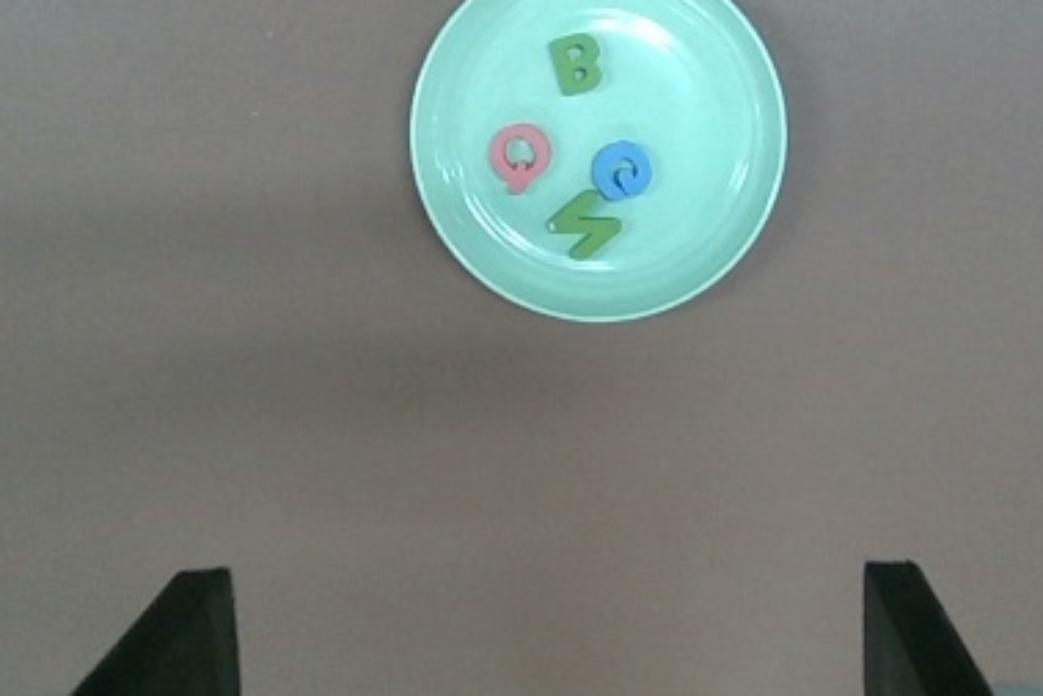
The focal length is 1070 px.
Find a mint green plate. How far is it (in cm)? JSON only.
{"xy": [598, 103], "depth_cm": 58.1}
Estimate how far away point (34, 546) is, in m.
0.63
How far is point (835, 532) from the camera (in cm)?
61.8
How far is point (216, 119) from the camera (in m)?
0.59
